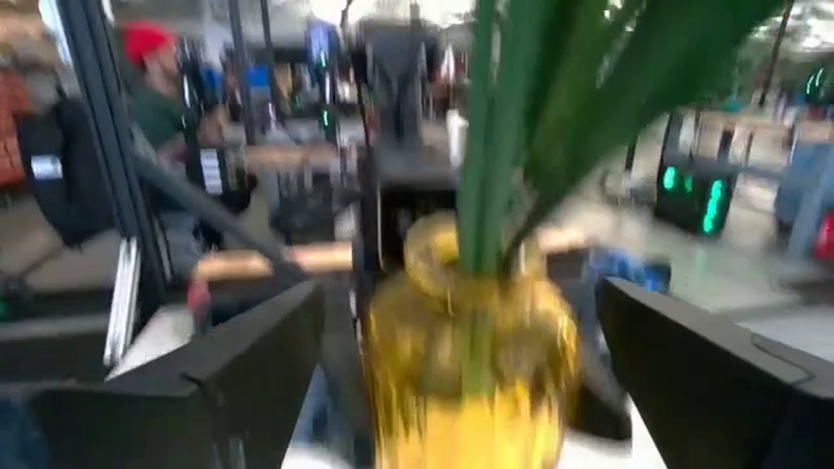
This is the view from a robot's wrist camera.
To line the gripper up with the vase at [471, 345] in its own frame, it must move 0.8 centimeters down.
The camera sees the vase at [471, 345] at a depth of 10.7 centimeters.
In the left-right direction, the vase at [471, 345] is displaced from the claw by 0.4 centimeters right.
